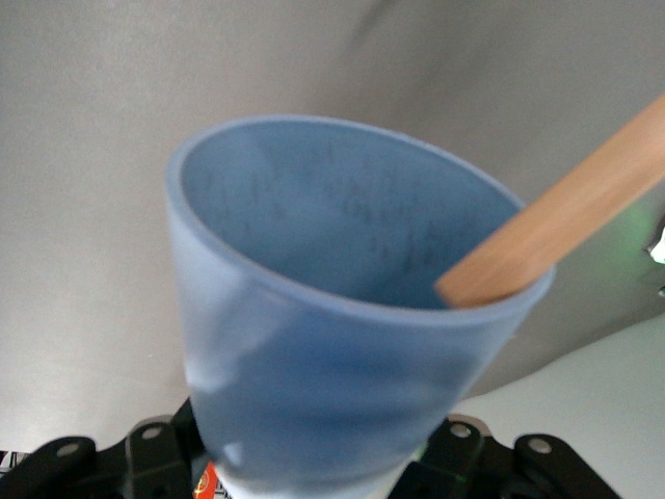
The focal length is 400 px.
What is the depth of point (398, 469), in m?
0.11
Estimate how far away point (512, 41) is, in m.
0.35
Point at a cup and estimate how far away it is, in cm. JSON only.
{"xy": [334, 344], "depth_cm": 6.5}
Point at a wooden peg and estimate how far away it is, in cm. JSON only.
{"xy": [560, 220], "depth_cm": 7.9}
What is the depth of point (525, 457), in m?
0.10
